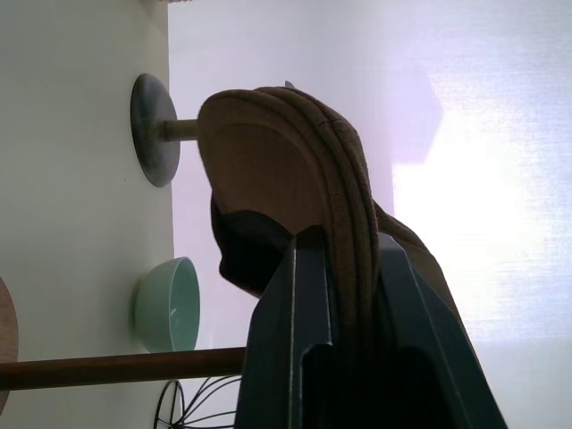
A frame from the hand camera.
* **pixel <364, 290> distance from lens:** 2.6 in
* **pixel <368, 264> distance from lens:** 2.6 in
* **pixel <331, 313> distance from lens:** 2.4 in
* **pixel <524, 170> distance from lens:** 27.2 in
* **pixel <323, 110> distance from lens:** 3.2 in
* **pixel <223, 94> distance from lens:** 4.4 in
